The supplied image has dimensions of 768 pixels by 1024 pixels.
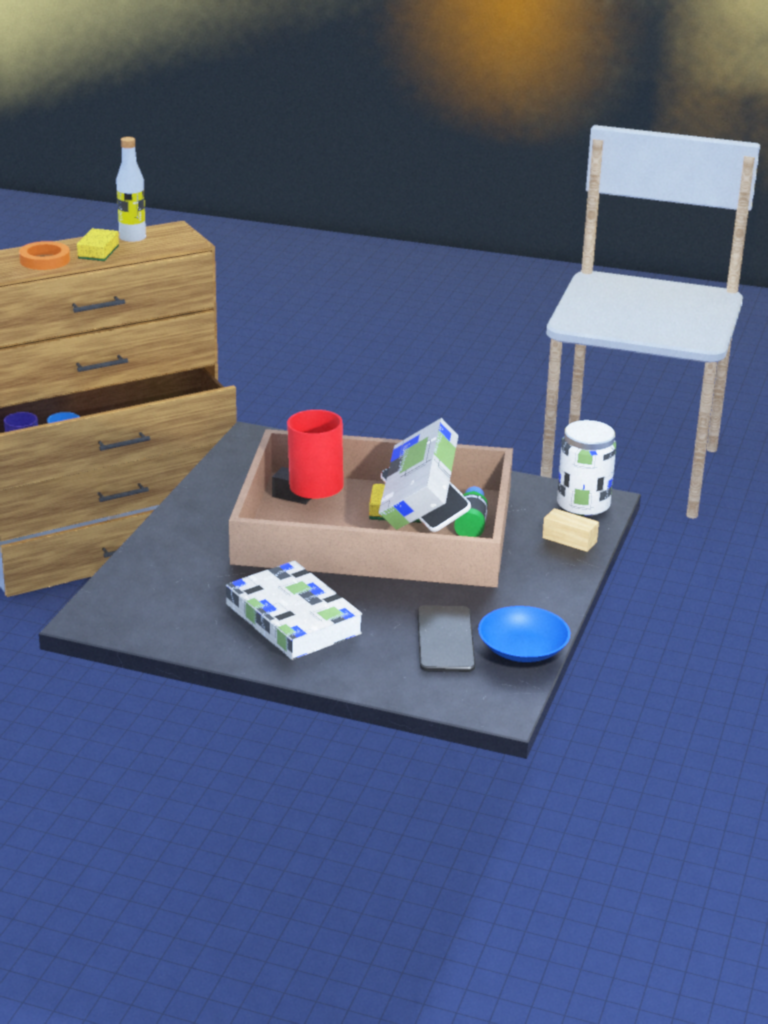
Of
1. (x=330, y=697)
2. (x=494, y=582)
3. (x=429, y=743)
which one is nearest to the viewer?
(x=330, y=697)

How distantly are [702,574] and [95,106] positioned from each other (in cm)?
306.1

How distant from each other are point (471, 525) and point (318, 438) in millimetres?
269

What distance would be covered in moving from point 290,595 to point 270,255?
141.75 inches

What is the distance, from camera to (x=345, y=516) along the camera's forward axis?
2.804 meters

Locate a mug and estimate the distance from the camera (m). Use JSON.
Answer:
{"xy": [315, 453], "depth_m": 2.735}

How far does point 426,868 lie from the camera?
3.347m

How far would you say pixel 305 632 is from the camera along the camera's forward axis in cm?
246.2

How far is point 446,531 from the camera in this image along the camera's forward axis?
2.771m

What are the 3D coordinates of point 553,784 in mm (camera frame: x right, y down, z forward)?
(338, 543, 3574)

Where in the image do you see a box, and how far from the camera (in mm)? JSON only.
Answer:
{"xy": [419, 474], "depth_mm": 2664}

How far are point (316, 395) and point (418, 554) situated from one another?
2497 millimetres

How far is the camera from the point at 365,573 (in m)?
2.655

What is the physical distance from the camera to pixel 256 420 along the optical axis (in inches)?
194.35

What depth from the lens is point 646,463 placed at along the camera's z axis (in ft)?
15.654

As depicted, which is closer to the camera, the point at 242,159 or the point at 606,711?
the point at 606,711

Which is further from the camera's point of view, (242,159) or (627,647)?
(242,159)

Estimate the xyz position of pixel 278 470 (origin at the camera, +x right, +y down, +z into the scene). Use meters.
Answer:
(-0.168, -0.066, 2.852)

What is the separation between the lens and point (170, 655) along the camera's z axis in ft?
8.085
